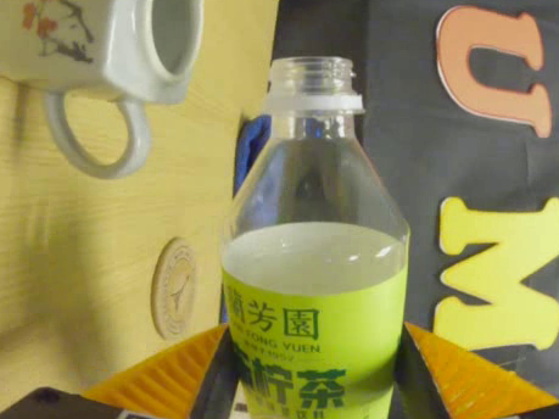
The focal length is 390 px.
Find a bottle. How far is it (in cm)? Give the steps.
Location: (318, 228)
Opposite edges: (223, 266), (406, 274)
Size in the image = √((406 - 223)² + (274 - 266)²) = 183 px
True size ≈ 5.3 cm
Depth = focal length · true size / size in the image = 390 · 5.3 / 183 = 11.3 cm
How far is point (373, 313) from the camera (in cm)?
10.3
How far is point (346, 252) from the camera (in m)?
0.103
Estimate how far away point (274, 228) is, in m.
0.106
